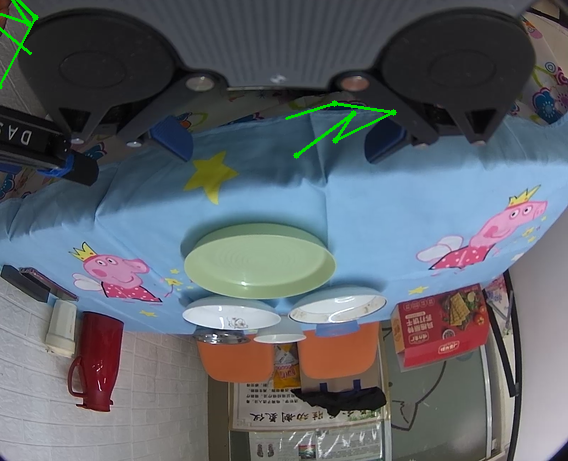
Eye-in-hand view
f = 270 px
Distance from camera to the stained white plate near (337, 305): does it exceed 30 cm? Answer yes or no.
Yes
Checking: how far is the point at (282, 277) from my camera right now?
Around 37.1 cm
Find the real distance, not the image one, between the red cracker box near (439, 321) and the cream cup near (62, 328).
Around 93.1 cm
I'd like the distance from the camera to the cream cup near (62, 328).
Around 48.1 cm
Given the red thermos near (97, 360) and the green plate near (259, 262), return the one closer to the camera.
The green plate
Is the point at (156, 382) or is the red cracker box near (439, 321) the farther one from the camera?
The point at (156, 382)
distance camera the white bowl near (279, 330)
Around 51.6 cm
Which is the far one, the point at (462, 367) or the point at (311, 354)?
The point at (462, 367)
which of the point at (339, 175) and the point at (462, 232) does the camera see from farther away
The point at (462, 232)
